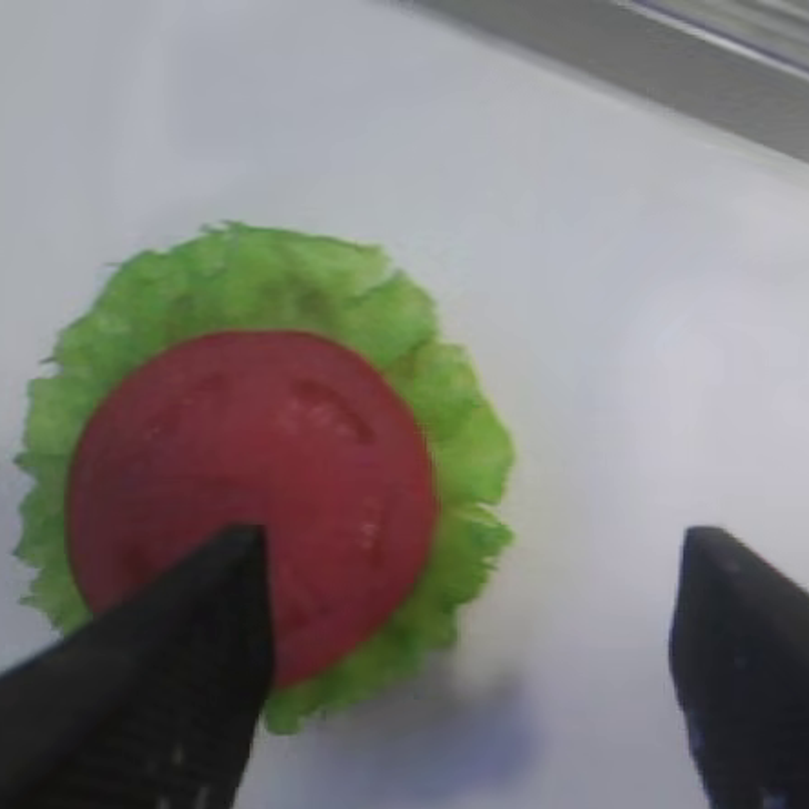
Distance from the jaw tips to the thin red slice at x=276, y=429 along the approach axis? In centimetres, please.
7.6 cm more.
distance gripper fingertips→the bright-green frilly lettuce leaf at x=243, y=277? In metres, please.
roughly 0.113 m
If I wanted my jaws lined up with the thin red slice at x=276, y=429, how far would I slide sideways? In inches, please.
Around 1.7 in to the left.
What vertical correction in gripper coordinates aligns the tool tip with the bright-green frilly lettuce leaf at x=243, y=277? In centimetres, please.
Move 2.1 cm up.
